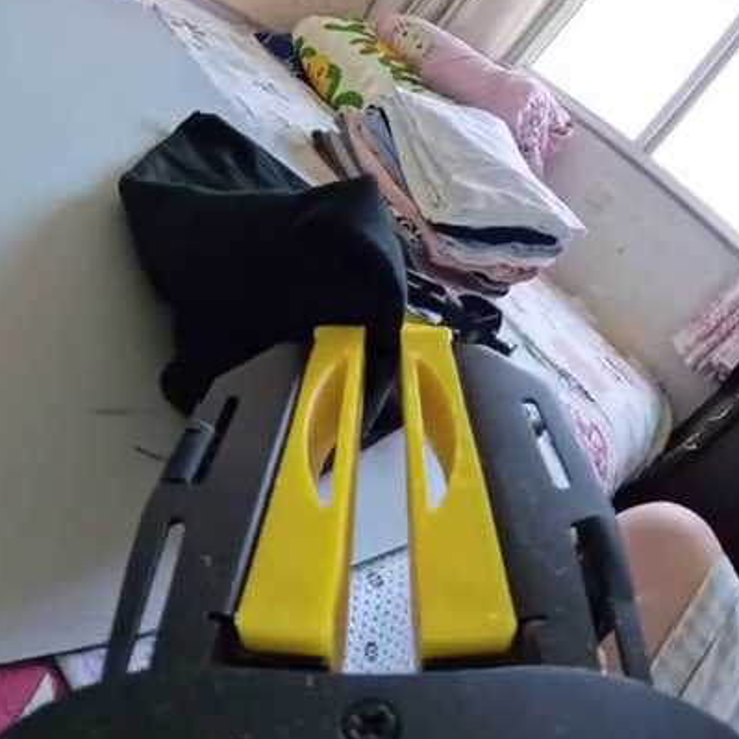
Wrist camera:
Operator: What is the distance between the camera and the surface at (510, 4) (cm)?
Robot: 182.2 cm
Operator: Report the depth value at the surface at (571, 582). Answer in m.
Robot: 0.068 m
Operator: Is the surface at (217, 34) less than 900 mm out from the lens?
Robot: No
